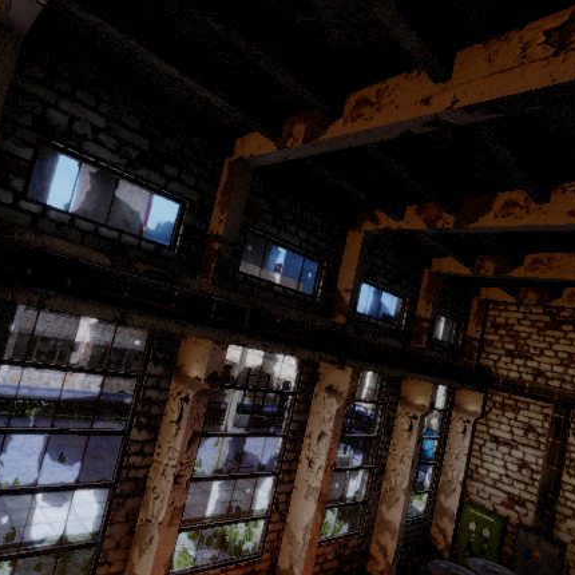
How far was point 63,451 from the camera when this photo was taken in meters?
18.3

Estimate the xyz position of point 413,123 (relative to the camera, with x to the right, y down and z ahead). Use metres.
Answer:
(1.70, -2.26, 6.16)

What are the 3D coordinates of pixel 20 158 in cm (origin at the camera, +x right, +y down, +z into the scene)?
(-409, -197, 611)

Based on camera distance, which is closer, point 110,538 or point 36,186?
point 36,186

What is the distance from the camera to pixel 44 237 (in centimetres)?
557

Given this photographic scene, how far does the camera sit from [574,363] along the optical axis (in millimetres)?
16093

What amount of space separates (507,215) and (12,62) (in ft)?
30.6

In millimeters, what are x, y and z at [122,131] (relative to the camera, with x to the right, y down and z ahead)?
(-2926, -2741, 7239)

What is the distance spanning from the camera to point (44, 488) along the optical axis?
6.76m

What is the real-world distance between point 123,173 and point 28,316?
20.4 meters

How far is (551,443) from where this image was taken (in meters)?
15.9

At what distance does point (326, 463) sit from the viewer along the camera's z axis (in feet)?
35.8

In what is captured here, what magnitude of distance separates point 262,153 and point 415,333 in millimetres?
9327

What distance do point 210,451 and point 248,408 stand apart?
31.3 ft

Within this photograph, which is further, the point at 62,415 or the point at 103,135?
the point at 62,415

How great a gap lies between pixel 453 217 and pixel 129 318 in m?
7.51

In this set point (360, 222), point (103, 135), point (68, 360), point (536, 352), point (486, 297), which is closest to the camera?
point (103, 135)

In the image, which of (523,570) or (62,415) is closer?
(523,570)

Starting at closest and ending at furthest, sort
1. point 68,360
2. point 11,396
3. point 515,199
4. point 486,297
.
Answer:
point 515,199, point 486,297, point 11,396, point 68,360

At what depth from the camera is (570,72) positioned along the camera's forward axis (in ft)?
15.9

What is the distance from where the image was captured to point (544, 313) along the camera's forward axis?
670 inches

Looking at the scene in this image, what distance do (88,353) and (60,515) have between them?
46.4ft

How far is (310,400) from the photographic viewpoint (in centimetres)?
1153
